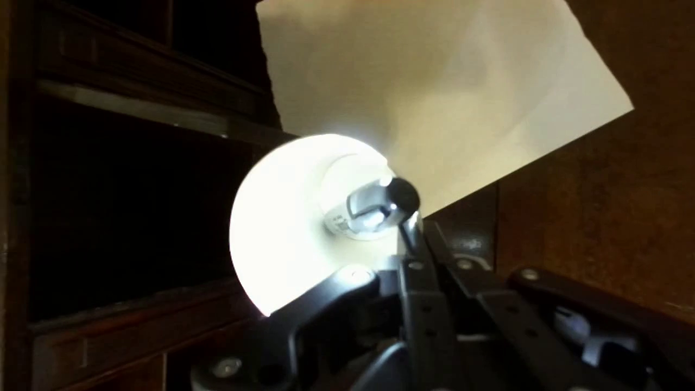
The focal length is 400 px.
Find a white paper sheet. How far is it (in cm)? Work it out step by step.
Pixel: (464, 83)
Endpoints: (277, 107), (631, 107)
Span in pixels = 631 − 277 = 354 px
True span ≈ 32.6 cm
Distance = focal length × true span / span in pixels = 400 × 32.6 / 354 = 36.8 cm
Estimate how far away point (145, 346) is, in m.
0.302
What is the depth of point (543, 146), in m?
0.333
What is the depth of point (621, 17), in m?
0.314
